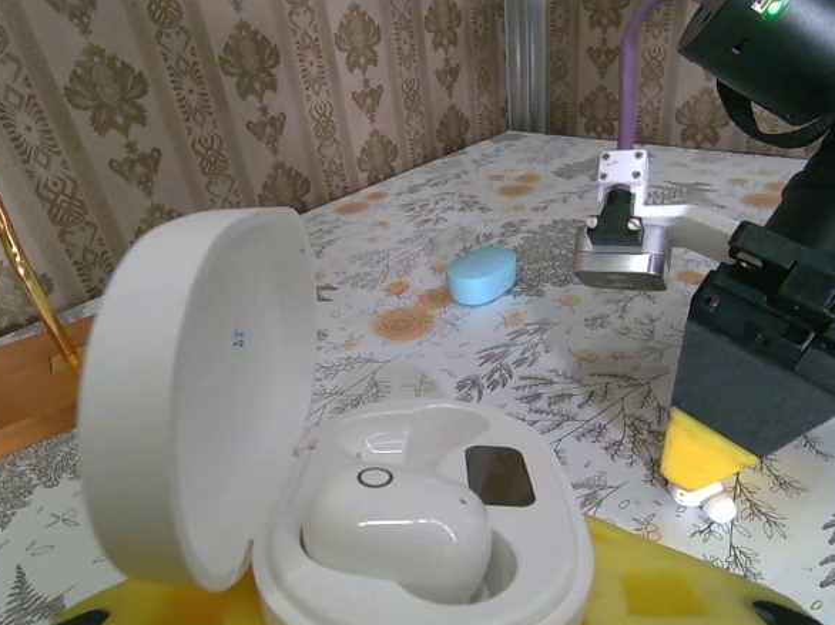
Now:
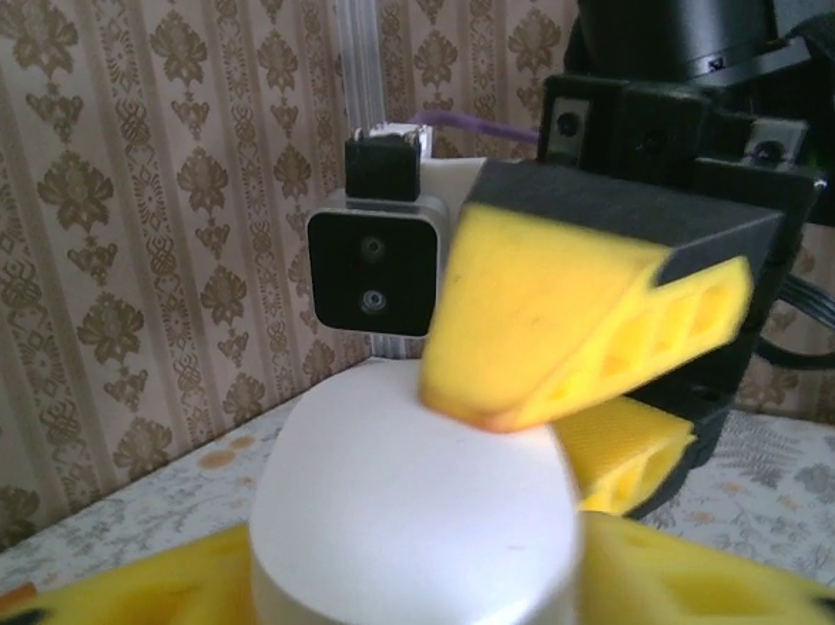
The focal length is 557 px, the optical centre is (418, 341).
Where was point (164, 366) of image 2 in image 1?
[301, 111]
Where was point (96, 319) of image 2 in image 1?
[235, 49]
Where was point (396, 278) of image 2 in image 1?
moved
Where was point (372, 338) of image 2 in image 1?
[510, 109]
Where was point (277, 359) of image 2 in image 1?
[410, 120]
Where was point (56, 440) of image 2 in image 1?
[208, 172]
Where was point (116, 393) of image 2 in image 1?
[257, 133]
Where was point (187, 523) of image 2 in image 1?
[326, 251]
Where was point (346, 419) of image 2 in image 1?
out of view
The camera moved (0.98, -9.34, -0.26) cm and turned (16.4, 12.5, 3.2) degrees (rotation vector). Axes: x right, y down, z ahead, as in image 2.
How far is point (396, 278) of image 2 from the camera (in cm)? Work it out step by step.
Same point in image 1: it moved, so can't triangulate
Depth ≈ 17.5 cm
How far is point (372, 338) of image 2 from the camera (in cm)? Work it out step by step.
Same point in image 1: (510, 109)
Lens distortion: small
Corrected for the turn = (510, 109) rotated by (-16.4, -12.5, -3.2) degrees = (377, 281)
Disparity in y = 281 - 338 = -57 px
Pixels from centre = 281 - 341 = -60 px
Depth = (focal length · move down - pixels from centre · move ahead) / disparity = (557 · (-9.34) - (-60) · (-0.26)) / (-57) = (-5202.38 - 15.6) / (-57) = -5217.98 / (-57) = 91.5 cm
